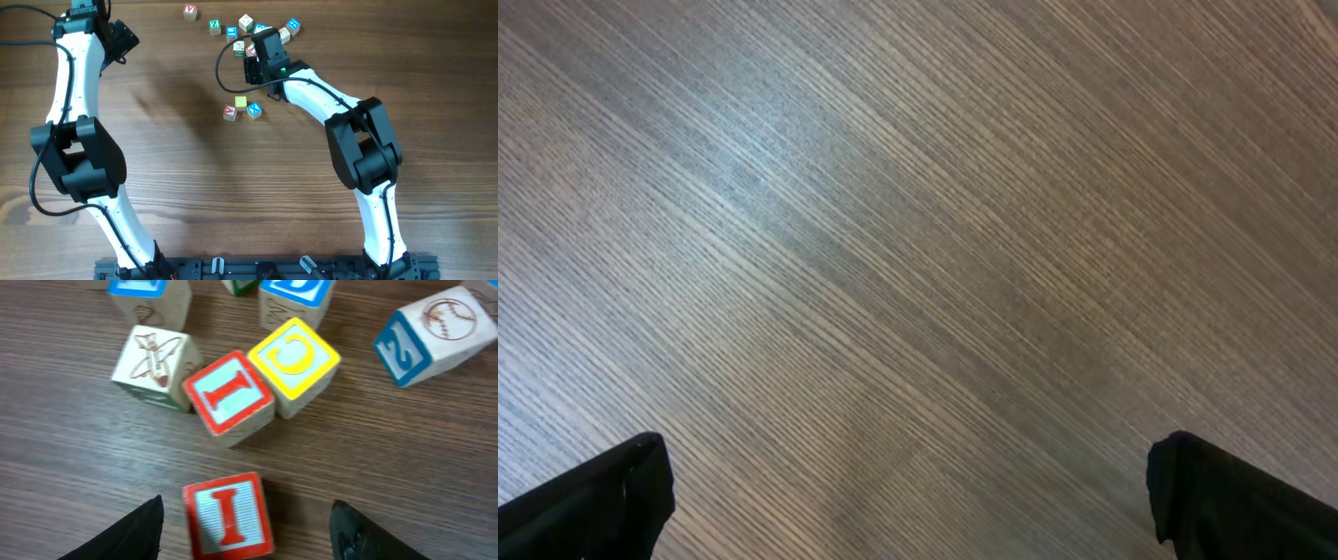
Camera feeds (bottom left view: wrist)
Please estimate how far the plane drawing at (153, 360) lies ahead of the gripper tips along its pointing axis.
4.2cm.
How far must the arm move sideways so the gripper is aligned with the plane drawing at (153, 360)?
4.2cm left.
